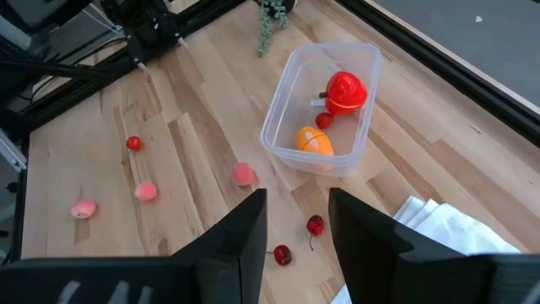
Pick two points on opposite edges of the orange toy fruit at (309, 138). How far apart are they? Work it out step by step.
Physical span ≈ 4.6 cm
Edge pixels: (296, 137), (330, 142)
Apparent span = √((330 - 296)² + (142 - 137)²) = 34 px
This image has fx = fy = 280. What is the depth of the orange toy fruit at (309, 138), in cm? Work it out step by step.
Distance = focal length · physical span / apparent span = 280 · 4.6 / 34 = 37.9 cm
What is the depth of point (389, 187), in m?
0.344
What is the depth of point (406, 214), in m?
0.316
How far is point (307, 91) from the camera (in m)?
0.444
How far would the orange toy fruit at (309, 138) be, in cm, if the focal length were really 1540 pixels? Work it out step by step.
Distance = focal length · physical span / apparent span = 1540 · 4.6 / 34 = 208.4 cm
